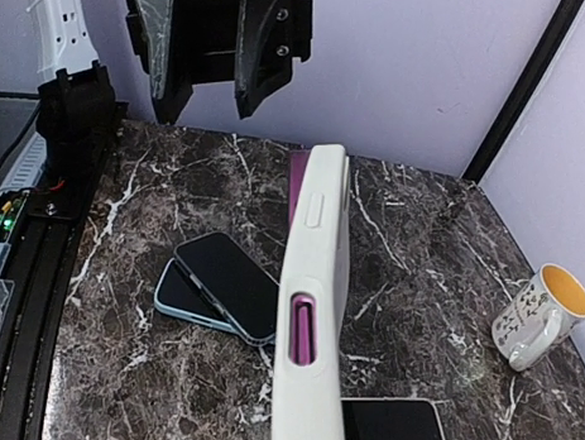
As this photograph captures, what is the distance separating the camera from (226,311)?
0.417 m

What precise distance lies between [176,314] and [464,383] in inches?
13.19

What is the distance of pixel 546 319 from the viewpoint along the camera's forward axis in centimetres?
43.6

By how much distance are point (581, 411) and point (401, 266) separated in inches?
13.36

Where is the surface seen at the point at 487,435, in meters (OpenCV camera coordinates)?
(0.216, 0.237, 0.405)

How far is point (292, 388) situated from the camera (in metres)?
0.070

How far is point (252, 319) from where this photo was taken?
417 millimetres

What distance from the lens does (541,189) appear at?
0.719 meters

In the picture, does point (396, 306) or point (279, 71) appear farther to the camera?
point (396, 306)

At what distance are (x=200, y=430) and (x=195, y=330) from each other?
0.106m

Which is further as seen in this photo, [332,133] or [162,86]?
[332,133]

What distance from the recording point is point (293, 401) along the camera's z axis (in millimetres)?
68

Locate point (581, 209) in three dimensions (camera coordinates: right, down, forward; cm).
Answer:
(49.1, -2.7, 62.5)

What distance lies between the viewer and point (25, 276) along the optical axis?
0.396m

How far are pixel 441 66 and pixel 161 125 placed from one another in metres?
0.510

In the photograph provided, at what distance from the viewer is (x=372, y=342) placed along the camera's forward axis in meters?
0.468

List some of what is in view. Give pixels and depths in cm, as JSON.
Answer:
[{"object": "case", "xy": [311, 405], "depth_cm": 6.7}]

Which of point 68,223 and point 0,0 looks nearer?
point 68,223
